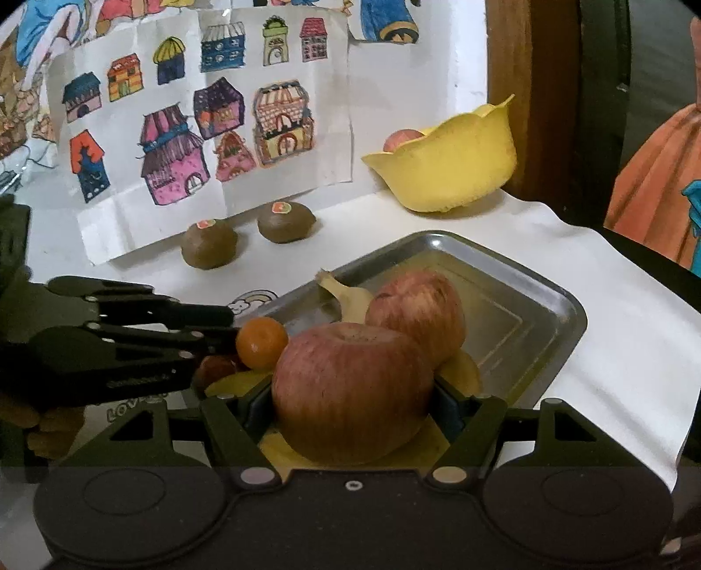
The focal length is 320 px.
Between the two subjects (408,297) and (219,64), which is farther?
(219,64)

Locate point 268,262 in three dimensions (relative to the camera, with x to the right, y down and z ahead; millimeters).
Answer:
(-93, -43, 348)

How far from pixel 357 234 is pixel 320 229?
4.9 cm

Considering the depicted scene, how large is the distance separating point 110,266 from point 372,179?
387 millimetres

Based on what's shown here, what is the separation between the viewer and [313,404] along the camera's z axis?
0.103m

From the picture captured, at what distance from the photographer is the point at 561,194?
0.558m

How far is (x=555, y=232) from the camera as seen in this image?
0.362 m

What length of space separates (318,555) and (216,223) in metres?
0.354

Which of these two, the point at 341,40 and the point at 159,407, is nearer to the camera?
the point at 159,407

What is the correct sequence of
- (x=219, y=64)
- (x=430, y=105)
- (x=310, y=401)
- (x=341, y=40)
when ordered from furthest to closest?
(x=430, y=105) → (x=341, y=40) → (x=219, y=64) → (x=310, y=401)

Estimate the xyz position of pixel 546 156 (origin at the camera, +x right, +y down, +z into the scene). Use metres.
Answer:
(0.339, -0.254, 0.461)

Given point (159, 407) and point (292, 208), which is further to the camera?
point (292, 208)

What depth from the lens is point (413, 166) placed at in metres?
0.323

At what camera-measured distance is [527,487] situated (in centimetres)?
4.6

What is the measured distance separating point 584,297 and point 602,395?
12.1cm

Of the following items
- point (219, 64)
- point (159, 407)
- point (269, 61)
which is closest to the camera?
point (159, 407)

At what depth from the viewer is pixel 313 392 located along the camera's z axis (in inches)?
4.09

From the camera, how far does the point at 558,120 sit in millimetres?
430

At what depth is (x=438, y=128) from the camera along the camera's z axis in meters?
0.277

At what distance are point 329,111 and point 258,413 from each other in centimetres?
39.3

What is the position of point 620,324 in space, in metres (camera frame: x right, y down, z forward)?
(0.254, 0.022, 0.235)

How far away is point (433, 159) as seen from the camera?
1.009 ft

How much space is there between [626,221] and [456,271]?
0.530 meters
